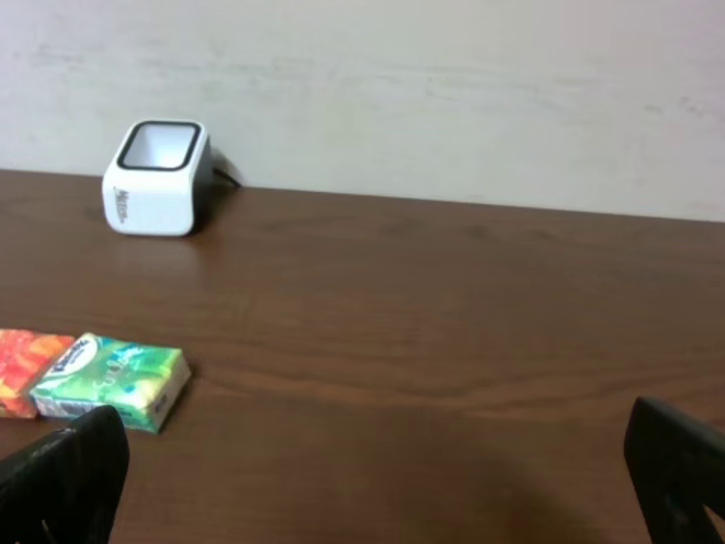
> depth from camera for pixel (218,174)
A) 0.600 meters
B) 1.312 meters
A)
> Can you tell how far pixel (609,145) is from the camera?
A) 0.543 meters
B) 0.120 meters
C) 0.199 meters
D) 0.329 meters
A)
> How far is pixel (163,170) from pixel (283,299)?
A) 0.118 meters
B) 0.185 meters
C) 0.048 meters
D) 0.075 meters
B)
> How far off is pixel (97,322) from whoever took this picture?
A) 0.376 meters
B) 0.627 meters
A)
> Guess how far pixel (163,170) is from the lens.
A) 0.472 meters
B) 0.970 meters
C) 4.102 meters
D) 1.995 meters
A)
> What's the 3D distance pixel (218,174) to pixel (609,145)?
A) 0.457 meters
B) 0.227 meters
A)
